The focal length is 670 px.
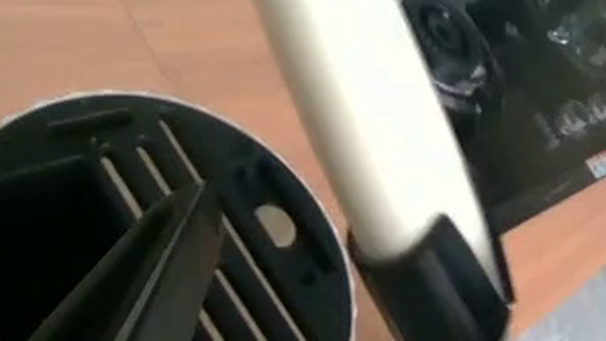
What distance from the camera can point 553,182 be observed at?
0.707 meters

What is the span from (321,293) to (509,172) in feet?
1.537

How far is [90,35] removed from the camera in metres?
0.542

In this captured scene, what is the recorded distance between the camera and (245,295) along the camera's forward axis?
0.236m

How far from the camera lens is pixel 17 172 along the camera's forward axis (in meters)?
0.218

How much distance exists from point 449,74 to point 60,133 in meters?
0.496

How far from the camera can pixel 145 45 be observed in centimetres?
56.6

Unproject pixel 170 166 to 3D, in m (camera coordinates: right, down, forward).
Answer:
(-0.046, -0.001, 0.248)

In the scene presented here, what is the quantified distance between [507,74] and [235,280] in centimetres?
58.7

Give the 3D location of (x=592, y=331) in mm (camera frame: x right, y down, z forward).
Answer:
(886, 493, 1892)

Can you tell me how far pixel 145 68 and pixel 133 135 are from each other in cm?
31.9

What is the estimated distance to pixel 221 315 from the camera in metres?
0.228

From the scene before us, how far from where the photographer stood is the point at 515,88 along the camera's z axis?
29.53 inches

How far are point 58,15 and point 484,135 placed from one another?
1.304 ft

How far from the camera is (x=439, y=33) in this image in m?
0.682

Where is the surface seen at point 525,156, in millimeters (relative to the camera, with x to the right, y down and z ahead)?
(241, -16, 698)

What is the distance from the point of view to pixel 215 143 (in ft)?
0.864
